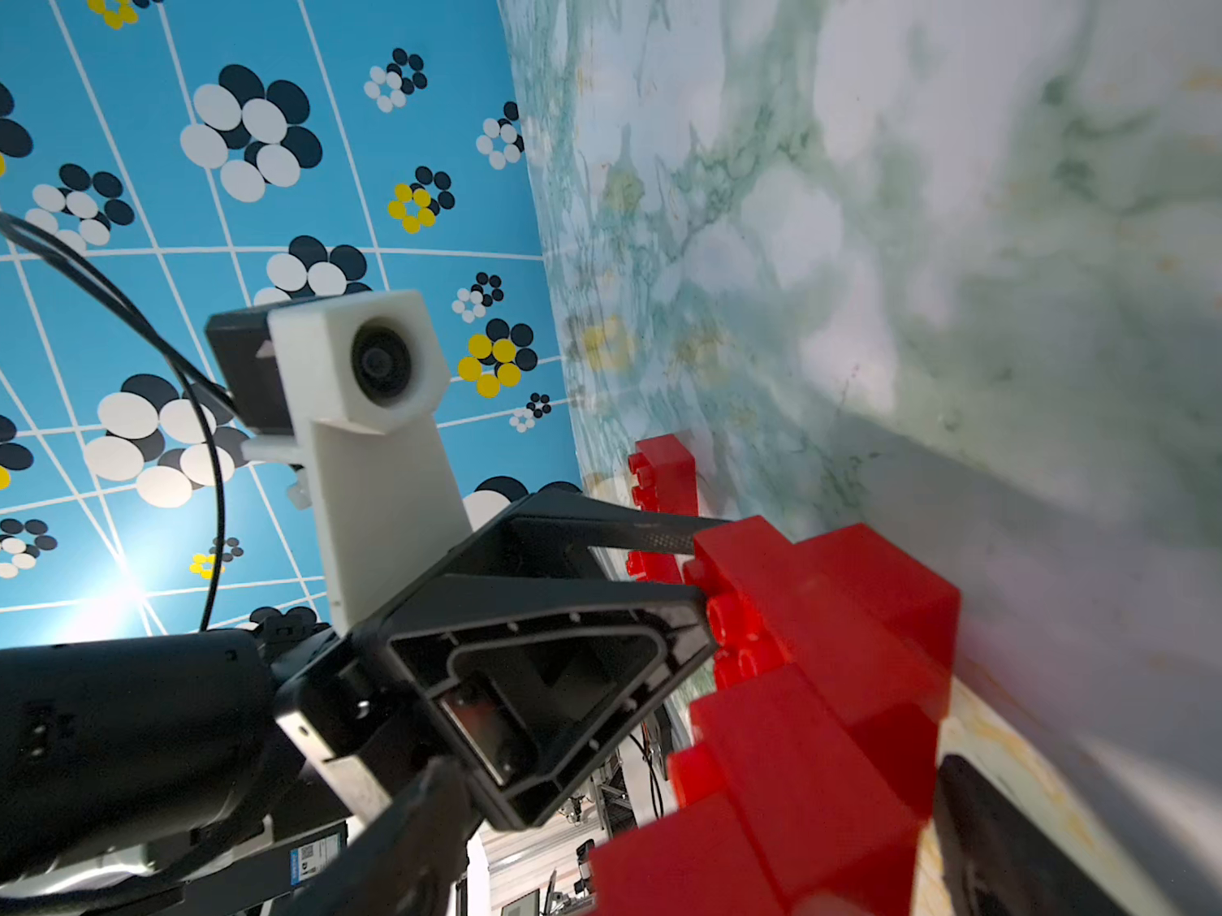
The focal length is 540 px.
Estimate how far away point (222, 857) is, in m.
0.194
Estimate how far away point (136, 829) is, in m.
0.151
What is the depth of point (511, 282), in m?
0.633
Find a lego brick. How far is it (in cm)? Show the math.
Position in the image: (829, 827)
Edges: (756, 851), (869, 761)
Apparent size = √((869 - 756)² + (851 - 761)²) = 144 px
True size ≈ 2.0 cm
Distance from the camera = focal length × true size / apparent size = 540 × 2.0 / 144 = 7.5 cm
